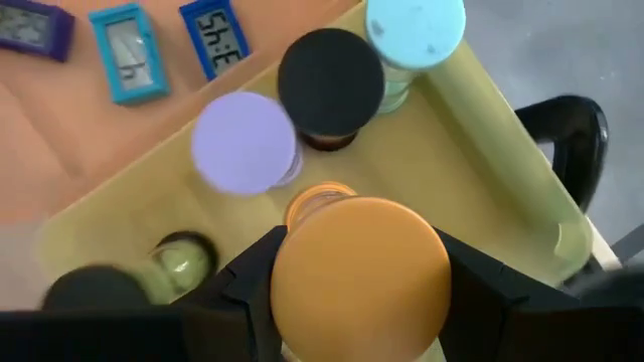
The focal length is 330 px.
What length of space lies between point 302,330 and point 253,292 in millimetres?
18

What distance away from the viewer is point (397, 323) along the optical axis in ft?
0.25

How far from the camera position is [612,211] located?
3.611ft

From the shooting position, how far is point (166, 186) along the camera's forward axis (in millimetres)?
228

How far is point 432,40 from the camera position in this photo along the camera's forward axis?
13.9 centimetres

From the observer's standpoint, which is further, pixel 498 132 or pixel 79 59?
pixel 79 59

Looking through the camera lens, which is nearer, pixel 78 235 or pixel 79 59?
pixel 78 235

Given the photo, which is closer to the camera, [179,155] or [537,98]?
[179,155]

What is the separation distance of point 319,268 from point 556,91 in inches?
52.30

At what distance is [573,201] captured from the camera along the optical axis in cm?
18.3

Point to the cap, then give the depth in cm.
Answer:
(358, 241), 7.4 cm

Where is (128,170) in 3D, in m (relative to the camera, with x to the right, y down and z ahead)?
(-0.107, -0.006, 0.172)

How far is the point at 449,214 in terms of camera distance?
240 millimetres

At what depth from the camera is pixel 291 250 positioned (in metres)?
0.07

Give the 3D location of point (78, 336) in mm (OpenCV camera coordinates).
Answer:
(-27, 17, 35)

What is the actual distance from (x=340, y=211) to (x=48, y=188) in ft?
0.86

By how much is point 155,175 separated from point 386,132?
6.23 inches

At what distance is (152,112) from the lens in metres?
0.23

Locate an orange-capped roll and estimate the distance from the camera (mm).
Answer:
[358, 266], 74 mm

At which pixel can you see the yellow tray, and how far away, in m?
(473, 131), 0.214 m
